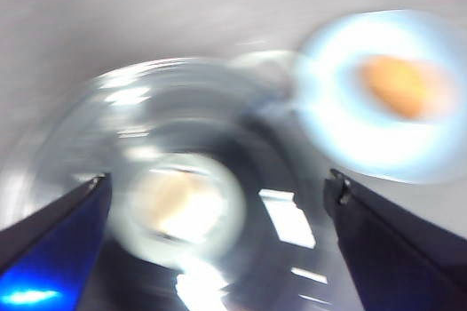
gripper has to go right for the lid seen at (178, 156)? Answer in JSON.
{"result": false}
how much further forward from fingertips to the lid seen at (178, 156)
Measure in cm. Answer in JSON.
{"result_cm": 12.1}
